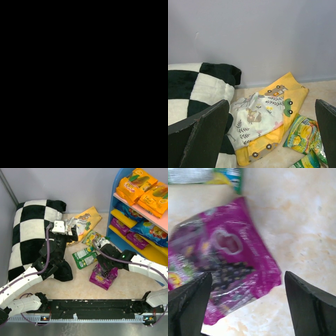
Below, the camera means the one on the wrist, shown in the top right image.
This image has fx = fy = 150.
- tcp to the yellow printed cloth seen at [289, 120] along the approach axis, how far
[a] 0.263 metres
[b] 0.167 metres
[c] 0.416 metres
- b
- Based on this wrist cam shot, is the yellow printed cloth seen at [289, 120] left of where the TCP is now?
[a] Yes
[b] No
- b
